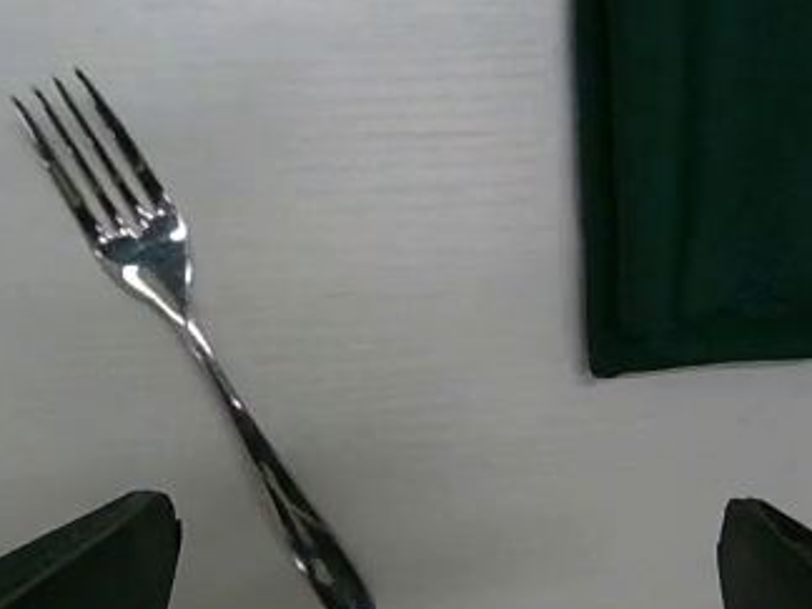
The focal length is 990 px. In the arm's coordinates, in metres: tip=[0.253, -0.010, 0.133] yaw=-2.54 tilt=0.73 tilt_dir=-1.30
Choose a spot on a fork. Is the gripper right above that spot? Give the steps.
Fork: at (131, 224)
Spot straight below the gripper: (333, 377)
Offset right in the picture ~ -0.049 m
Offset up in the picture ~ 0.042 m
Picture right, in the arm's axes = (cos(yaw), sin(yaw)) = (cos(-2.54), sin(-2.54)) = (-0.824, -0.566)
Picture up, in the arm's axes = (-sin(yaw), cos(yaw)) = (0.566, -0.824)
Move = offset right * picture right + offset up * picture up = -0.049 * (-0.824, -0.566) + 0.042 * (0.566, -0.824) = (0.064, -0.007) m
Target = tip + move = (0.253, -0.010) + (0.064, -0.007) = (0.317, -0.017) m
Distance to move = sqrt(0.064**2 + (-0.007)**2) = 0.064 m
Lined up (within 0.02 m)? 0.064 >= 0.02, so no
